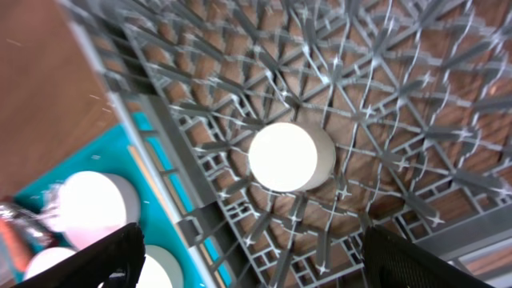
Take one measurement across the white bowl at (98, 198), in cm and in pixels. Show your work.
Real span ≈ 12.4 cm
Edges: (61, 220), (131, 184)
Span in pixels = √((131 − 61)² + (220 − 184)²) = 79 px
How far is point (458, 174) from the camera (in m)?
0.27
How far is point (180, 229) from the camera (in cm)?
27.1
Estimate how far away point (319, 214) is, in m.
0.32
